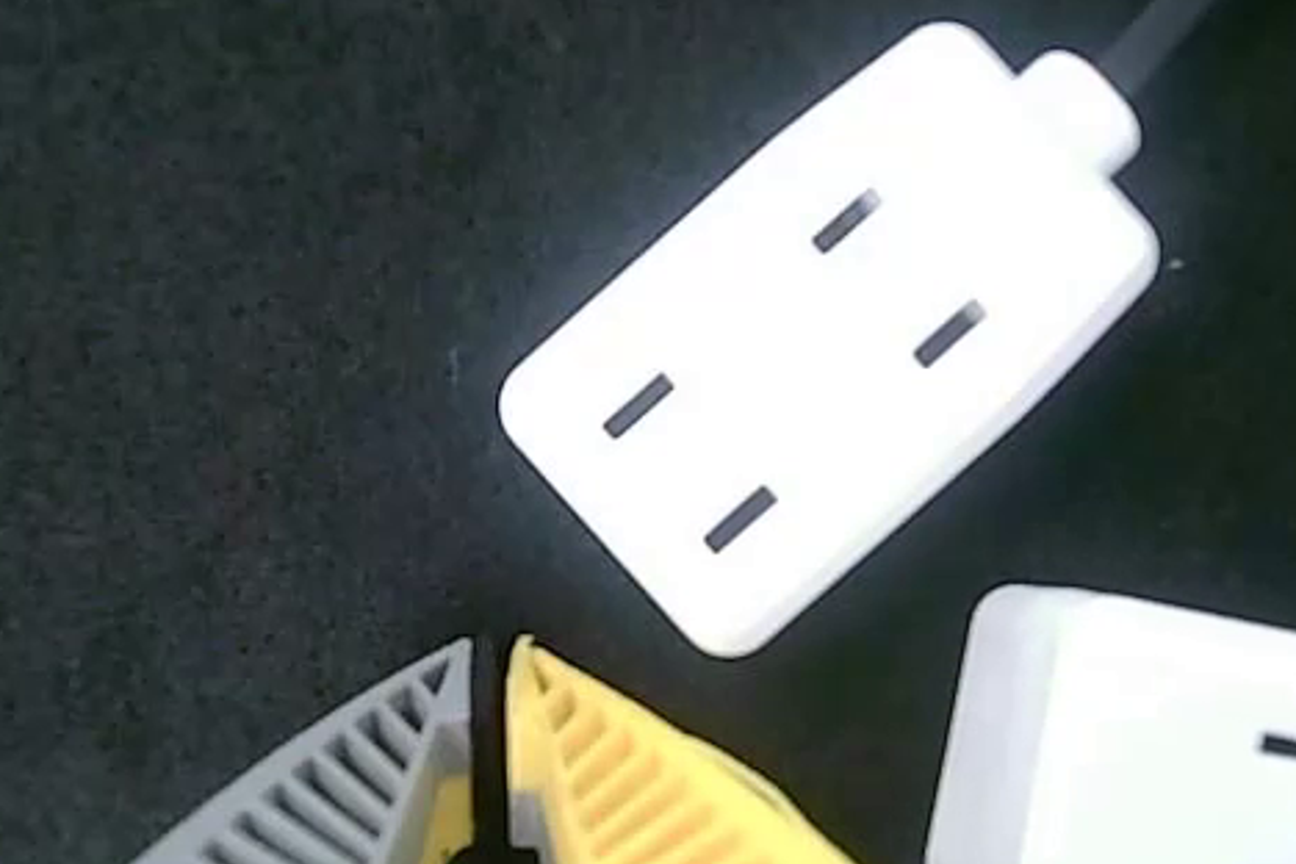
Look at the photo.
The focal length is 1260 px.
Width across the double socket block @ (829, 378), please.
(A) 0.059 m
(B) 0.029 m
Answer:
B
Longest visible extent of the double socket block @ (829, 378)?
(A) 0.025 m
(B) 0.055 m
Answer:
B
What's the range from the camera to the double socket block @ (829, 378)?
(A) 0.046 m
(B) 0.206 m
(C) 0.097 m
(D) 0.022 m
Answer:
C
